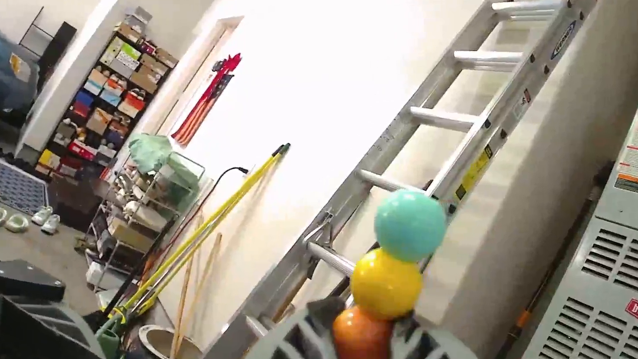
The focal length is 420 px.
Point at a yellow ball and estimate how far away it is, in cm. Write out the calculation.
Location: (385, 282)
Edges: (353, 272), (417, 300)
Apparent size = √((417 − 353)² + (300 − 272)²) = 70 px
Physical size ≈ 1.7 cm
Distance from the camera = focal length × physical size / apparent size = 420 × 1.7 / 70 = 10.2 cm
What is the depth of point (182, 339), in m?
2.03
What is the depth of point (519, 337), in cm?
162.8
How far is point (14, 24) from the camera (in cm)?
543.8
